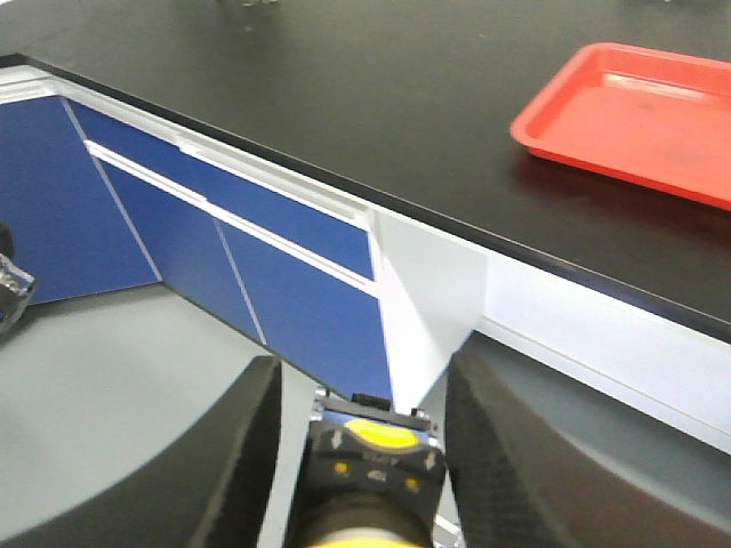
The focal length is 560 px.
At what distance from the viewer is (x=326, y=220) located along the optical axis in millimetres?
831

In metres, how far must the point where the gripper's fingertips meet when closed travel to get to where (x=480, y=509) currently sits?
0.034

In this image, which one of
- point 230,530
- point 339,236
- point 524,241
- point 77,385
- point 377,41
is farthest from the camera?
point 77,385

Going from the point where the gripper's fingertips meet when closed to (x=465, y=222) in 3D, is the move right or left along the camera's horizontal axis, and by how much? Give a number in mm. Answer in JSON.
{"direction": "right", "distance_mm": 106}

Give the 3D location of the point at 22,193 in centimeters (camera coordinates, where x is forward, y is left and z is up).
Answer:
(130.3, 78.8, 14.2)

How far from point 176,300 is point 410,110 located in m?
1.075

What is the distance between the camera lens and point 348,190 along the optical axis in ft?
2.298

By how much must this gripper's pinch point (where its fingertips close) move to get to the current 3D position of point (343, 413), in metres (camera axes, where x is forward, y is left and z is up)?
(0.004, 0.005, -0.005)

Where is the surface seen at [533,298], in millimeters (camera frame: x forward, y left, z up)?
(1244, -367, -95)

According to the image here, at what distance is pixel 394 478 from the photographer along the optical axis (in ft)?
0.374

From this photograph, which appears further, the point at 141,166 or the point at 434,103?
the point at 141,166

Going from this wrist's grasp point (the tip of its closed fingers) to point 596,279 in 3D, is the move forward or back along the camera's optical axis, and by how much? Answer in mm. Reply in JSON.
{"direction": "forward", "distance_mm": 421}

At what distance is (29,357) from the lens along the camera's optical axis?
5.034ft

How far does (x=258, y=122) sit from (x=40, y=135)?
0.679 metres

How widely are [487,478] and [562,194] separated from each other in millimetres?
574

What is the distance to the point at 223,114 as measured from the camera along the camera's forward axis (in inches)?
32.70

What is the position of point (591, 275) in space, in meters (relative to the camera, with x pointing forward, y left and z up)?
(0.543, -0.214, -0.019)

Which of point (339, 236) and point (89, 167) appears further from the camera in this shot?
point (89, 167)

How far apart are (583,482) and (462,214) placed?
556 millimetres

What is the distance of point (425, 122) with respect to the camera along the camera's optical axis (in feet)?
2.470

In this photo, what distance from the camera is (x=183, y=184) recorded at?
1079 millimetres

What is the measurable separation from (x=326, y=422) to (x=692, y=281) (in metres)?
0.506

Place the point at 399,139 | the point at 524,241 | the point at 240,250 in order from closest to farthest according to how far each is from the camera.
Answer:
the point at 524,241, the point at 399,139, the point at 240,250

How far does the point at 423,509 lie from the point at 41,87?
1272 mm

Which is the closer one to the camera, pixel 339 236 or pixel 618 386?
pixel 339 236

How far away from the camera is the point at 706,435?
1.146 meters

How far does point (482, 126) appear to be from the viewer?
0.731m
